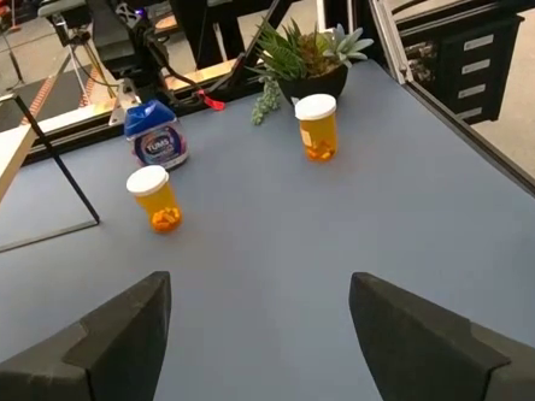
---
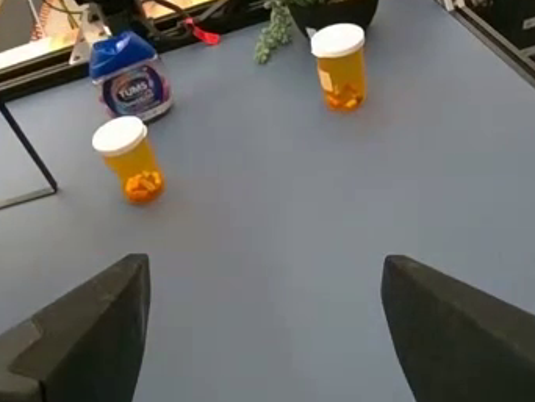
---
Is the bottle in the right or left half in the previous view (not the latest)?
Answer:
left
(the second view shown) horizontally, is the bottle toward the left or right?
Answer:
left
